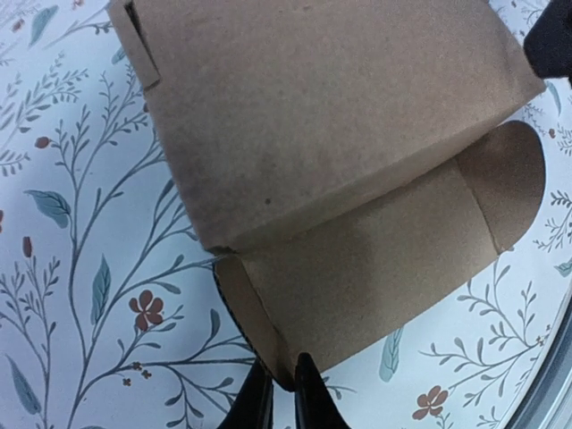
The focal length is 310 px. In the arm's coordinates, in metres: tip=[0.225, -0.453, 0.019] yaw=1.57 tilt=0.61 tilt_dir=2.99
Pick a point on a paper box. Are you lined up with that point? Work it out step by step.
Paper box: at (318, 122)
Going straight down, the gripper lands at: (283, 363)
Gap right in the picture ≈ 0.002 m
Gap up in the picture ≈ 0.061 m
Picture right, in the arm's axes = (cos(yaw), sin(yaw)) = (cos(1.57), sin(1.57)) = (0.001, 1.000)
Picture up, in the arm's axes = (-sin(yaw), cos(yaw)) = (-1.000, 0.001)
Move = gap right * picture right + gap up * picture up = 0.002 * (0.001, 1.000) + 0.061 * (-1.000, 0.001) = (-0.061, 0.002) m
Goal = tip + move = (0.225, -0.453) + (-0.061, 0.002) = (0.164, -0.451) m
Distance to move = sqrt((-0.061)^2 + 0.002^2) = 0.061 m
Lined up (within 0.02 m)? 0.061 >= 0.02, so no
